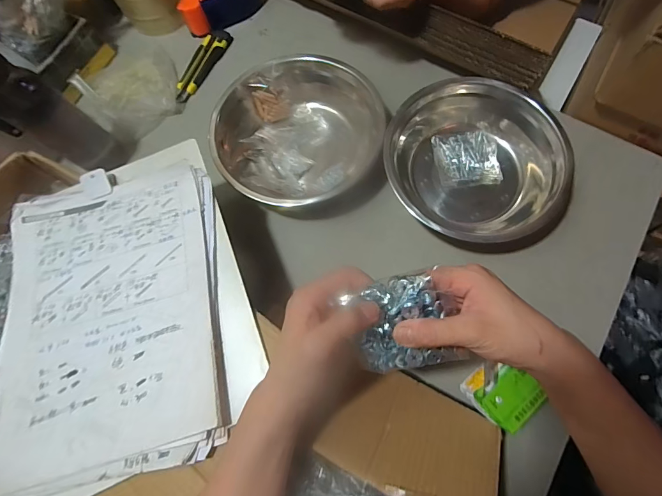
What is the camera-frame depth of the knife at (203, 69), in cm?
65.3
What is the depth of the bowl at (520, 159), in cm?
54.9
